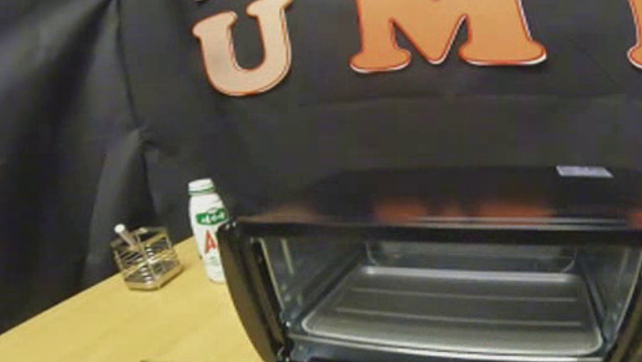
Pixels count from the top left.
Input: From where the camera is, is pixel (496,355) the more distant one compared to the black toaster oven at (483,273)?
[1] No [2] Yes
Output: [1]
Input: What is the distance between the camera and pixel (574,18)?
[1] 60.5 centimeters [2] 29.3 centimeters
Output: [1]
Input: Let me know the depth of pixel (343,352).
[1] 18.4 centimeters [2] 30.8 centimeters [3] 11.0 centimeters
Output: [2]
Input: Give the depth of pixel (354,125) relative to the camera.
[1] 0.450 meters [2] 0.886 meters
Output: [2]
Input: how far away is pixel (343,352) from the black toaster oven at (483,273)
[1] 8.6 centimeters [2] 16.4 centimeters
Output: [2]
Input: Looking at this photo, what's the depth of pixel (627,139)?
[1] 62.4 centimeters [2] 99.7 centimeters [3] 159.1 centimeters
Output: [1]
